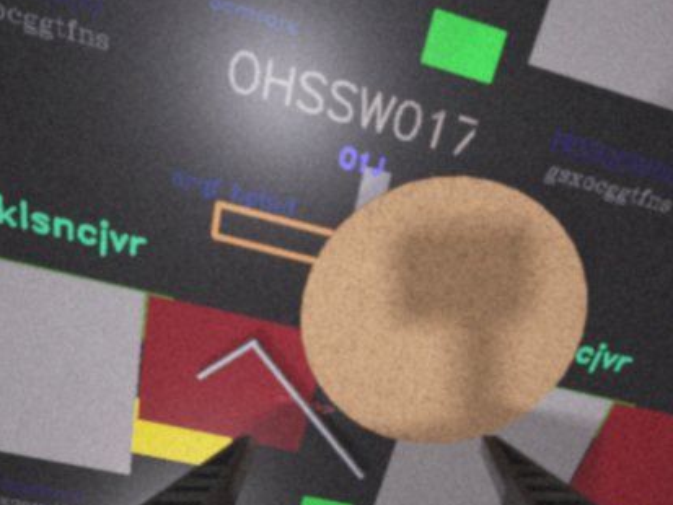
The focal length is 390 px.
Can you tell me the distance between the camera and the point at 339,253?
0.133m

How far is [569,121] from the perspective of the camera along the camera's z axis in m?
0.125

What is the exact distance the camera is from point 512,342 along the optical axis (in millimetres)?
135

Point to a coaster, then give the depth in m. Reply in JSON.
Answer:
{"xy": [444, 310], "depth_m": 0.134}

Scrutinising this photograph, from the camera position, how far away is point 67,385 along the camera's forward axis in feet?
0.499

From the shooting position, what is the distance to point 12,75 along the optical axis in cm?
13.3

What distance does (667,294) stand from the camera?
0.435 feet

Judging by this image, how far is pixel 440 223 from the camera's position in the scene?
0.129 metres

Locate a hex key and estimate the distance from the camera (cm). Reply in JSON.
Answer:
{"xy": [289, 386], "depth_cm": 14.4}

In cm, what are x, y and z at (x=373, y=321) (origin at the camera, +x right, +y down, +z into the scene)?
(1.5, 2.6, 13.6)

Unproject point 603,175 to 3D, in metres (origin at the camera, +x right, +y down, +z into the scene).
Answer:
(0.089, -0.024, 0.127)

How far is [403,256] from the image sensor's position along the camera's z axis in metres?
0.131
